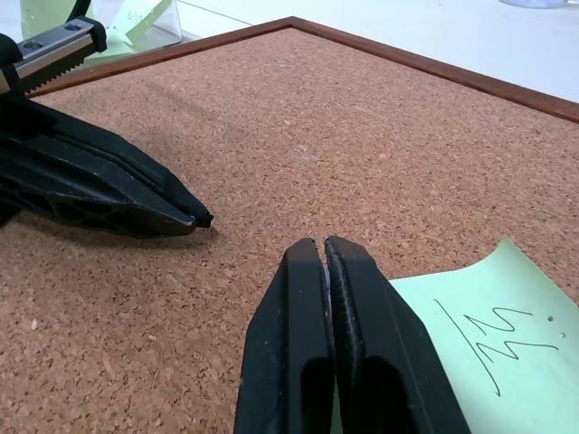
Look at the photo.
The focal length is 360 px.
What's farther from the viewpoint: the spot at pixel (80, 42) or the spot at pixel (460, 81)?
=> the spot at pixel (460, 81)
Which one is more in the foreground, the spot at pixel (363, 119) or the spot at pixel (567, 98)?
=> the spot at pixel (363, 119)
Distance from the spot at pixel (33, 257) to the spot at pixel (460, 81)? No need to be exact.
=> 237 mm
